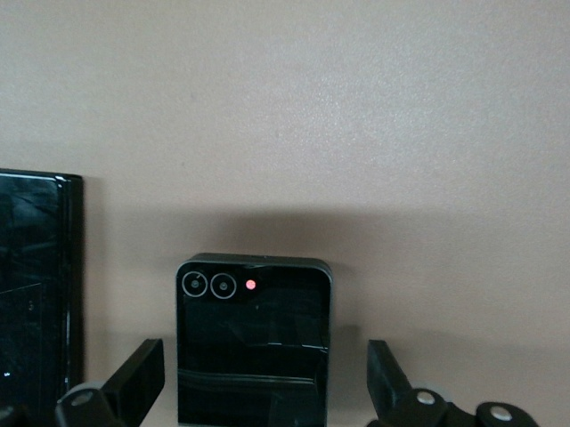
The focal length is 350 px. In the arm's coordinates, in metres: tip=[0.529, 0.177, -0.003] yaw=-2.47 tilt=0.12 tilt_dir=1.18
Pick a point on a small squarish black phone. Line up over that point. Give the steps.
Small squarish black phone: pixel (253, 351)
Going straight down, the gripper lands at: (266, 347)
Error right in the picture ≈ -0.005 m
Error up in the picture ≈ 0.002 m
Picture right, in the arm's axes = (cos(yaw), sin(yaw)) = (cos(-2.47), sin(-2.47)) = (-0.783, -0.622)
Picture up, in the arm's axes = (-sin(yaw), cos(yaw)) = (0.622, -0.783)
Move = error right × picture right + error up × picture up = -0.005 × (-0.783, -0.622) + 0.002 × (0.622, -0.783) = (0.005, 0.002) m
Target = tip + move = (0.529, 0.177) + (0.005, 0.002) = (0.534, 0.179) m
Distance to move = √(0.005² + 0.002²) = 0.005 m
Already lined up (within 0.02 m)? 0.005 < 0.02, so yes
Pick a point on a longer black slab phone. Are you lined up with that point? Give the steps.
Longer black slab phone: pixel (31, 294)
Going straight down, the gripper lands at: (266, 347)
Error right in the picture ≈ -0.115 m
Error up in the picture ≈ 0.025 m
Picture right, in the arm's axes = (cos(yaw), sin(yaw)) = (cos(-2.47), sin(-2.47)) = (-0.783, -0.622)
Picture up, in the arm's axes = (-sin(yaw), cos(yaw)) = (0.622, -0.783)
Move = error right × picture right + error up × picture up = -0.115 × (-0.783, -0.622) + 0.025 × (0.622, -0.783) = (0.106, 0.052) m
Target = tip + move = (0.529, 0.177) + (0.106, 0.052) = (0.635, 0.229) m
Distance to move = √(0.106² + 0.052²) = 0.118 m
Lined up (within 0.02 m)? 0.118 ≥ 0.02, so no
